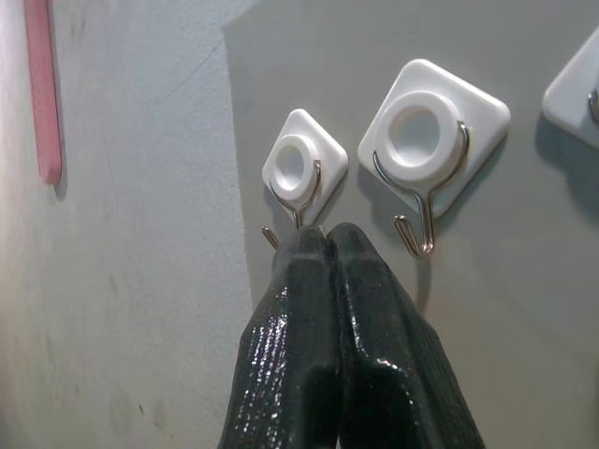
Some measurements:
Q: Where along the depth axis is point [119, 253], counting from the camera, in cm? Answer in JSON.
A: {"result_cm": 35.9}
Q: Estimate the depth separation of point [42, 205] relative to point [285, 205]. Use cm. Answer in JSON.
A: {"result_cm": 38.3}
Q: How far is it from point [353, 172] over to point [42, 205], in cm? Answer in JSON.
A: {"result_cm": 56.6}
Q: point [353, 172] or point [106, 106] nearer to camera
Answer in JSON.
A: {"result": "point [353, 172]"}
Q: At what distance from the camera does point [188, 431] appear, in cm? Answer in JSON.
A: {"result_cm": 28.9}
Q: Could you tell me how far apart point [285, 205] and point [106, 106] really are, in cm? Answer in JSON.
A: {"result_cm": 26.2}
